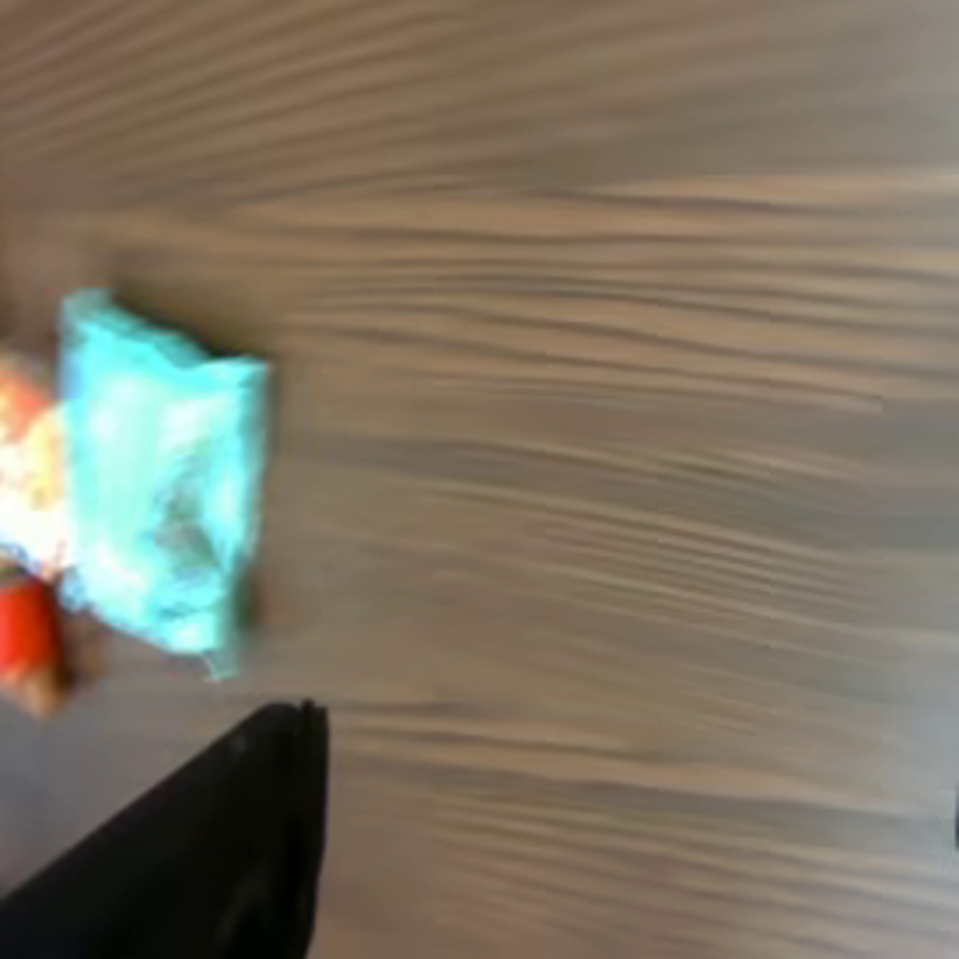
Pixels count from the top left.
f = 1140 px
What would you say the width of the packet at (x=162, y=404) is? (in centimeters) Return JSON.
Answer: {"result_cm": 6.6}
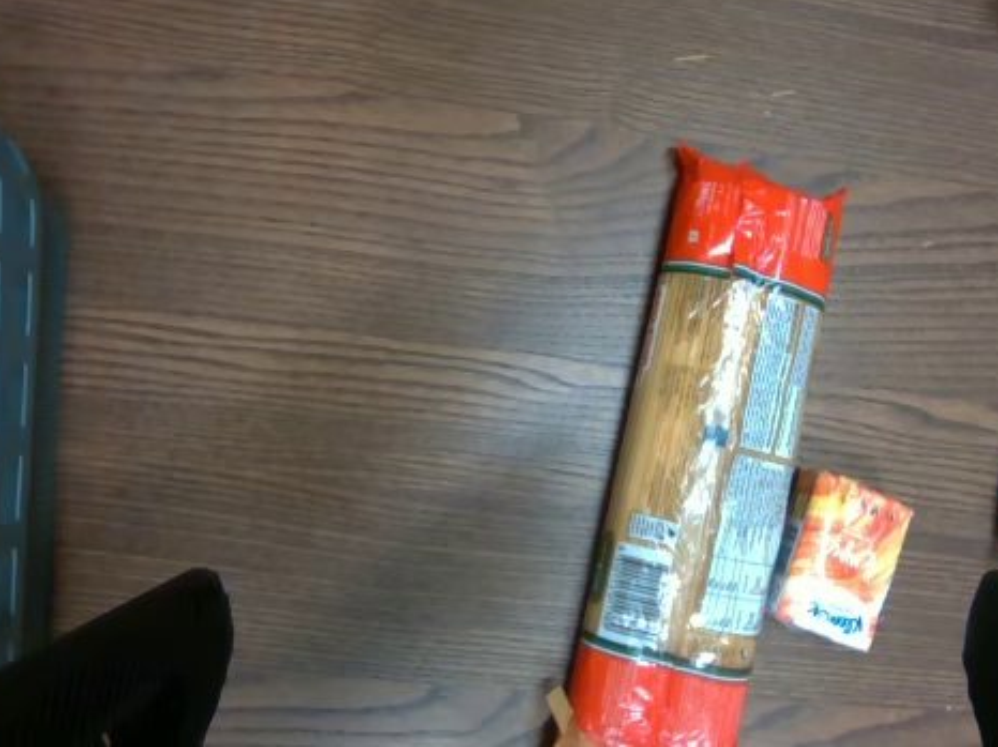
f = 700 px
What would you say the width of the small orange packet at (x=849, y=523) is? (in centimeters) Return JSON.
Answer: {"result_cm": 5.6}
